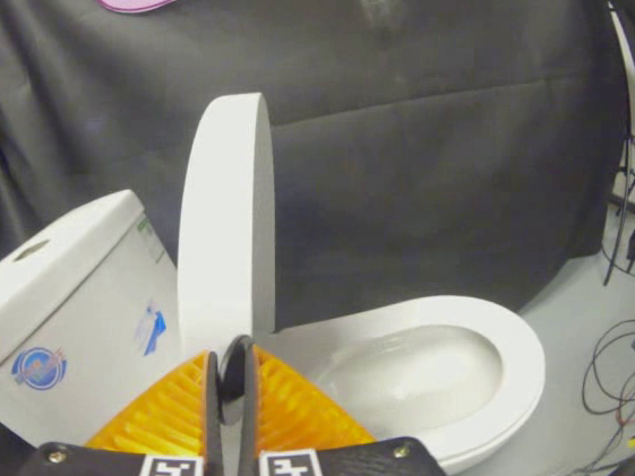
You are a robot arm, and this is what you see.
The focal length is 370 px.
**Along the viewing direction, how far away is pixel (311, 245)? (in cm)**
51.2

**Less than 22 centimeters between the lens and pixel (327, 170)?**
Nope.

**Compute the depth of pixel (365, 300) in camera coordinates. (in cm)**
56.3

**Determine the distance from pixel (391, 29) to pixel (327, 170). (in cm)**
22.0

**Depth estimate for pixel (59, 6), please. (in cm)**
31.9

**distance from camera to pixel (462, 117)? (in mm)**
436

